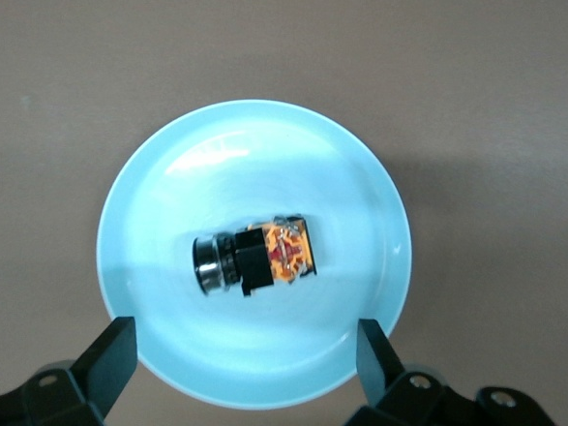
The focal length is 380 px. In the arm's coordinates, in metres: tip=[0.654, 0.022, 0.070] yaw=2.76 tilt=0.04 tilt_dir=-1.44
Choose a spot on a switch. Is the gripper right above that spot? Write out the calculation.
Switch: pixel (265, 258)
Spot straight below the gripper: (256, 290)
Error right in the picture ≈ 0.007 m
Error up in the picture ≈ 0.025 m
Picture right, in the arm's axes = (cos(yaw), sin(yaw)) = (cos(2.76), sin(2.76)) = (-0.928, 0.372)
Picture up, in the arm's axes = (-sin(yaw), cos(yaw)) = (-0.372, -0.928)
Move = error right × picture right + error up × picture up = 0.007 × (-0.928, 0.372) + 0.025 × (-0.372, -0.928) = (-0.016, -0.021) m
New position = tip + move = (0.654, 0.022) + (-0.016, -0.021) = (0.638, 0.001) m
Distance to move = √((-0.016)² + (-0.021)²) = 0.026 m
Lined up (within 0.02 m)? 0.026 ≥ 0.02, so no
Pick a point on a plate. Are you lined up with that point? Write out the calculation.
Plate: pixel (344, 184)
Spot straight below the gripper: (256, 290)
Error right in the picture ≈ 0.054 m
Error up in the picture ≈ 0.066 m
Picture right, in the arm's axes = (cos(yaw), sin(yaw)) = (cos(2.76), sin(2.76)) = (-0.928, 0.372)
Picture up, in the arm's axes = (-sin(yaw), cos(yaw)) = (-0.372, -0.928)
Move = error right × picture right + error up × picture up = 0.054 × (-0.928, 0.372) + 0.066 × (-0.372, -0.928) = (-0.075, -0.041) m
New position = tip + move = (0.654, 0.022) + (-0.075, -0.041) = (0.579, -0.019) m
Distance to move = √((-0.075)² + (-0.041)²) = 0.085 m
Lined up (within 0.02 m)? 0.085 ≥ 0.02, so no
